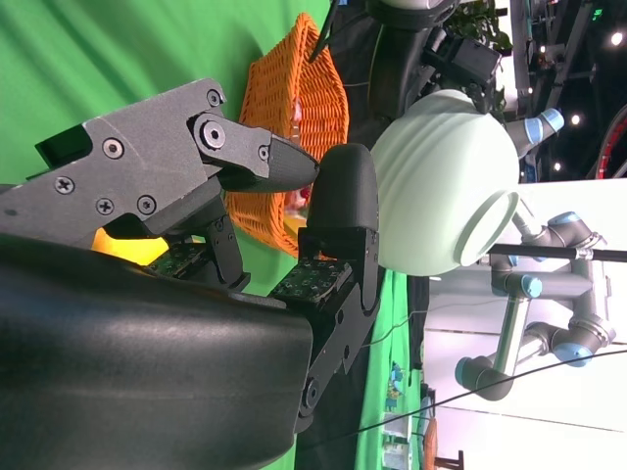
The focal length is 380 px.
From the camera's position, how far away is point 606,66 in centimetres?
410.6

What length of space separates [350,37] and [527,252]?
0.763 m

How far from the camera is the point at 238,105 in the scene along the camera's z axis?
46.1 cm

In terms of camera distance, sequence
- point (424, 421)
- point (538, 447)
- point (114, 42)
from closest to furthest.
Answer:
point (114, 42), point (424, 421), point (538, 447)

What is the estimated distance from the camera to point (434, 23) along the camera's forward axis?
0.963 feet

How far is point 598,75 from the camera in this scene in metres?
4.255

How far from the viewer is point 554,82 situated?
4387 mm

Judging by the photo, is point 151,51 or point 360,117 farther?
point 360,117

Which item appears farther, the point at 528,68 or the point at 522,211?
the point at 528,68

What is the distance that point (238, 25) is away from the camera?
1.545 feet

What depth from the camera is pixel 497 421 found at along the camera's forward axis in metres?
1.666

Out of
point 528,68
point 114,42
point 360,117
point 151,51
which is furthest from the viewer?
point 528,68

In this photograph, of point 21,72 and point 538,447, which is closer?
point 21,72

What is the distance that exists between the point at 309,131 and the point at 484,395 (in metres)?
1.163

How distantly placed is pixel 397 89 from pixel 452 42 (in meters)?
0.057

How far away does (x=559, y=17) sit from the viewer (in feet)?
13.823

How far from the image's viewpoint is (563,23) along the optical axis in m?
4.223

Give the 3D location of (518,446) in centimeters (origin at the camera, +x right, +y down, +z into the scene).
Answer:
(86.0, 91.3, 161.8)

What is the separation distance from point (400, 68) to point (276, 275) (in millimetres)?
322

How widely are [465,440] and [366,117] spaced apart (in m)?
1.488

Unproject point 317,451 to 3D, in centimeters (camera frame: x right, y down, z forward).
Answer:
(-0.1, 45.6, 79.0)

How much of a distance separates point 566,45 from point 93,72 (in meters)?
5.393

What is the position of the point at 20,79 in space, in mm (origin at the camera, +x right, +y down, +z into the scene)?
(-179, -92, 226)
